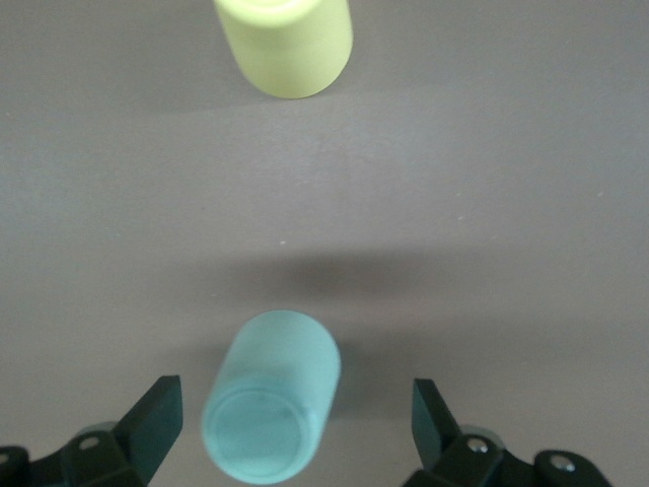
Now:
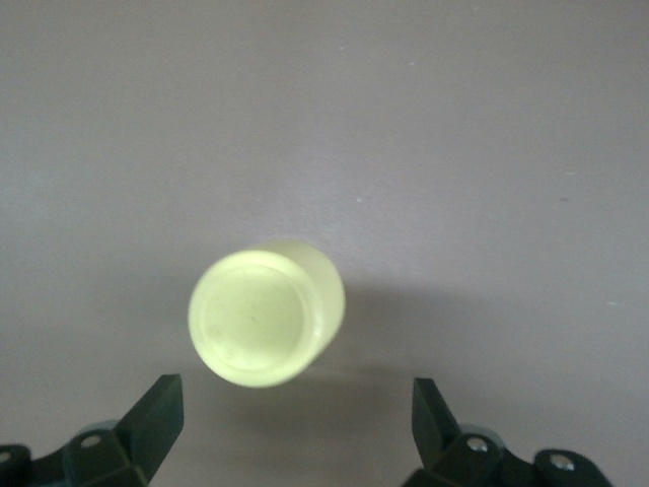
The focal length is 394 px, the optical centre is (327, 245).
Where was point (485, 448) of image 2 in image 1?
on the gripper
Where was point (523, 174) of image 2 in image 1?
out of view
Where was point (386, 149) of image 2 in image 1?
out of view
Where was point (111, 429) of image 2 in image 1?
on the gripper
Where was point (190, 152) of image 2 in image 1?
out of view
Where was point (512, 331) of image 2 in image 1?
[521, 16]
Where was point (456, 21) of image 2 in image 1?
out of view
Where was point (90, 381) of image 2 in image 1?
[127, 160]
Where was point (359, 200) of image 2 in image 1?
out of view
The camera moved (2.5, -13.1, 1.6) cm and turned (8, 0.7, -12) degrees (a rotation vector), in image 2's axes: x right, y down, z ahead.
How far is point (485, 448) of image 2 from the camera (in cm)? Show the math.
Match in image 1: it moves with the camera, so can't triangulate
Estimated depth ~ 10.2 cm
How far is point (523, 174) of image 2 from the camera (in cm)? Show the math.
Match in image 1: out of view, so can't triangulate
Estimated depth ~ 24.4 cm
